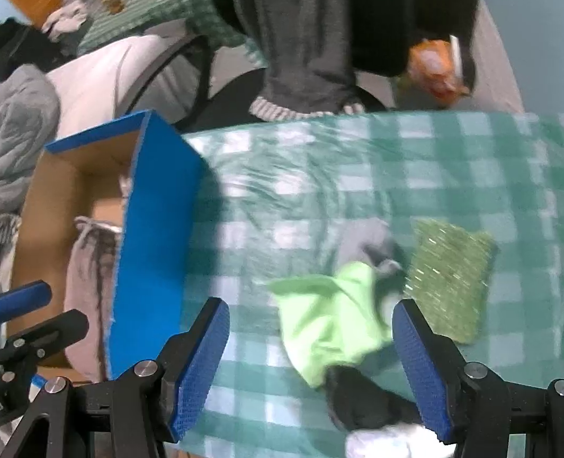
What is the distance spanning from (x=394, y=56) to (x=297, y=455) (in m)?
0.56

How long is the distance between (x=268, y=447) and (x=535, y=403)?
0.28 metres

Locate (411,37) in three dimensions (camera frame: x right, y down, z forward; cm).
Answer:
(18.3, -28.1, 39.2)

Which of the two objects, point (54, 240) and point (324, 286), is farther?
point (54, 240)

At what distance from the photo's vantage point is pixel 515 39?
1.723 feet

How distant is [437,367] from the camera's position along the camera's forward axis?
0.07 meters

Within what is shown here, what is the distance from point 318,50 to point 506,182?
42.9 cm

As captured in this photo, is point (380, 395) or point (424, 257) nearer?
point (380, 395)

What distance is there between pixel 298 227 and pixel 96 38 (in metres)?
1.85

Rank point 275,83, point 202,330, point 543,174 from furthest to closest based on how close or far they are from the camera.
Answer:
point 275,83 → point 543,174 → point 202,330

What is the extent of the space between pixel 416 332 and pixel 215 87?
1564 mm

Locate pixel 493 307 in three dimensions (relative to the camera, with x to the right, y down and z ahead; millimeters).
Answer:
(190, 73, 246)

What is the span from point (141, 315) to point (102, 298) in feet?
0.35

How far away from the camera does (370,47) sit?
48.4 centimetres

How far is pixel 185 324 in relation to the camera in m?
0.34

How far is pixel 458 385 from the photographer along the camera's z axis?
0.07m

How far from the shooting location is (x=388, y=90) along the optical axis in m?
0.85

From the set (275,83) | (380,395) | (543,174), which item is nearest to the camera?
(380,395)

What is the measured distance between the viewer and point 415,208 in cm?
29.9

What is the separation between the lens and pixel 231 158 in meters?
0.38

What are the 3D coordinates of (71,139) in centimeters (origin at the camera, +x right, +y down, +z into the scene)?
(-27.1, -11.1, 34.4)

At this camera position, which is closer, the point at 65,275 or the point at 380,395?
the point at 380,395

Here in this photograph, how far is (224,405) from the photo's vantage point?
297 mm
